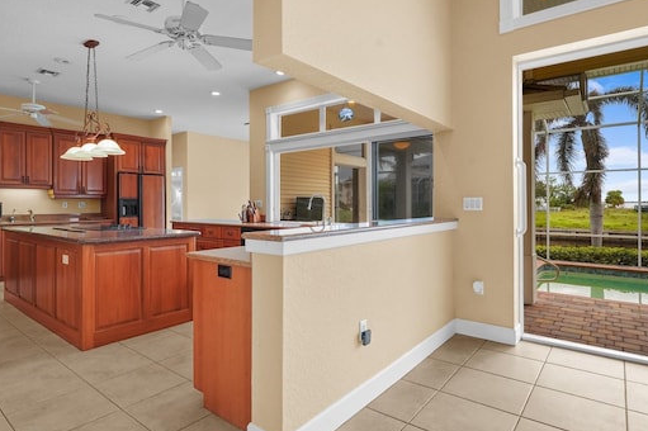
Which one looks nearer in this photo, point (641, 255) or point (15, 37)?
point (15, 37)

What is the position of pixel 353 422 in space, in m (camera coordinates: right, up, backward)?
(0.16, -1.13, -2.09)

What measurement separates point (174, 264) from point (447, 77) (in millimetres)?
3098

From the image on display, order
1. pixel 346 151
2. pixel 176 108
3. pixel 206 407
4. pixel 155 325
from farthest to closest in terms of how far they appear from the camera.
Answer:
pixel 176 108 > pixel 346 151 > pixel 155 325 > pixel 206 407

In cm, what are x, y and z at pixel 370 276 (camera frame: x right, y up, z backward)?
(28, -37, -232)

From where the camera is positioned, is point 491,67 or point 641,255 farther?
point 641,255

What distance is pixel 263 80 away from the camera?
231 inches

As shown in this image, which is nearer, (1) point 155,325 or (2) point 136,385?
(2) point 136,385

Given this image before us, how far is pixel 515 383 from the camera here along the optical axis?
2561mm

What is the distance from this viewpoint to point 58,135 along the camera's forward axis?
6727mm

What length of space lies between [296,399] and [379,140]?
12.0 feet

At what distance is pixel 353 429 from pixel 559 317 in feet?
10.4

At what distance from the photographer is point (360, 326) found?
7.31 feet

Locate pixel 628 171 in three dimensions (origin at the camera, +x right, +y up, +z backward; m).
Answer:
(5.76, 0.84, -7.28)

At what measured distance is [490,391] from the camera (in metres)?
2.45

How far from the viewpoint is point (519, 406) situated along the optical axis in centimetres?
227

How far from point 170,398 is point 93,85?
18.5ft

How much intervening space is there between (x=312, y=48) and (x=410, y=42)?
1.24 meters

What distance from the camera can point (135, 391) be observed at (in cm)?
241

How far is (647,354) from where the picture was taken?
3.11 metres

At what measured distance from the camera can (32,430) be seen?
77.8 inches

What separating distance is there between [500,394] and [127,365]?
2.59m

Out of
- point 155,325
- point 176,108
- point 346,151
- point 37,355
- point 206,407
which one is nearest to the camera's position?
point 206,407
